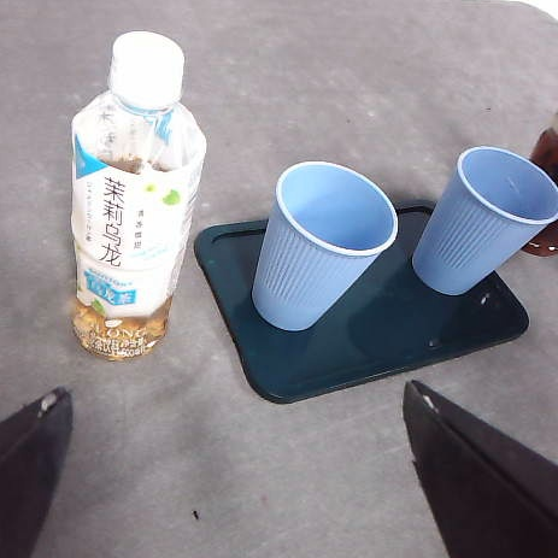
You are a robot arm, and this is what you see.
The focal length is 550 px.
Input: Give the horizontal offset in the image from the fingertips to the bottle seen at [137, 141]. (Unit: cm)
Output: 4.5 cm to the left
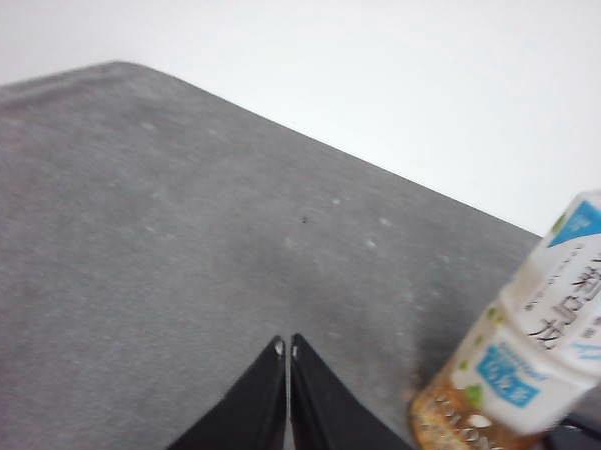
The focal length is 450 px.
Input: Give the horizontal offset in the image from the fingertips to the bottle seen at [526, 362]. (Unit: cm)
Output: 11.7 cm to the right
